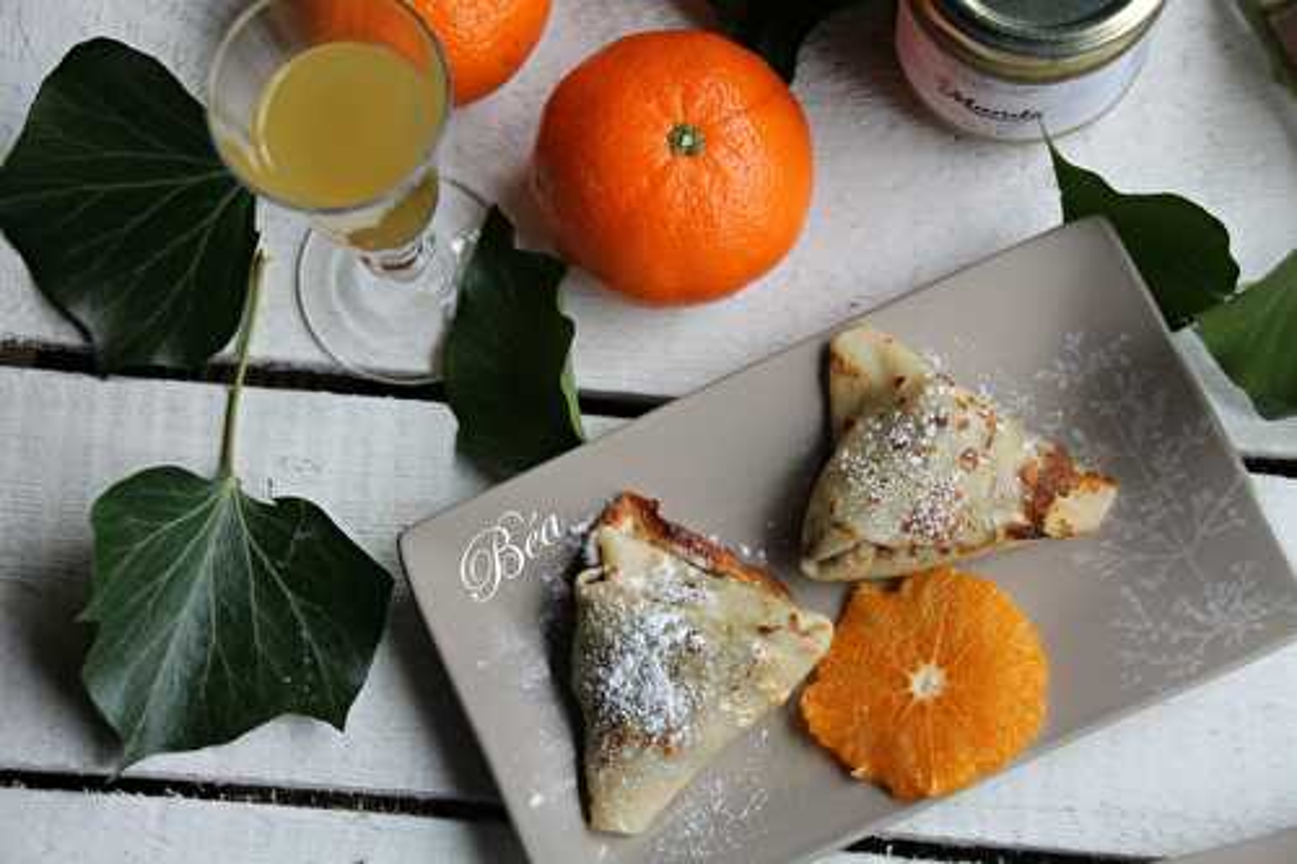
The true width of the whole orange seen at (673, 167) is 6.6 centimeters.
In reality, the ivy leaf seen at (224, 611) is 7.3 centimeters wide.
The breadth of the glass base is about 5.6 centimeters.
In reality, the orange slice is 6.0 centimeters wide.
Measured across, the triangular crepe pastry seen at (675, 657) comes to 7.3 centimeters.
